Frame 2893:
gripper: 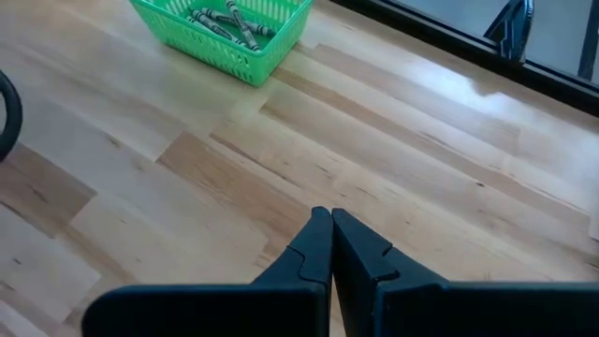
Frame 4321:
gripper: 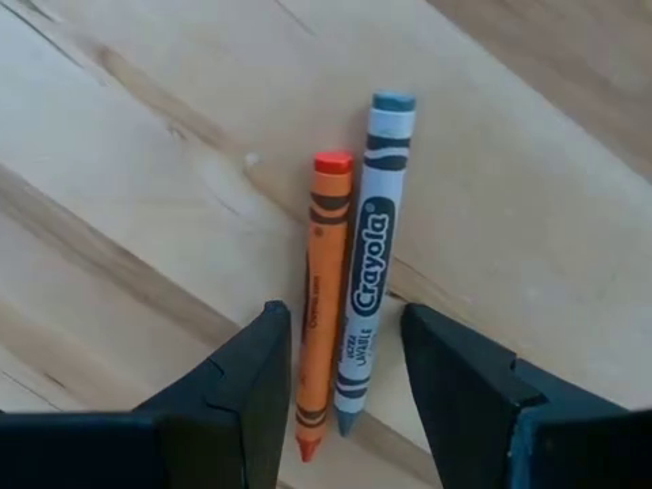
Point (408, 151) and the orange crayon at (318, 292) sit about 4 centimeters from each other.
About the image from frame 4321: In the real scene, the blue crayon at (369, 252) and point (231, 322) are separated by 5 centimeters, point to point.
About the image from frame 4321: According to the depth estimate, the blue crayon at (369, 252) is 9 centimeters from the camera.
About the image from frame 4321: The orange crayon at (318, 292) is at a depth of 10 centimeters.
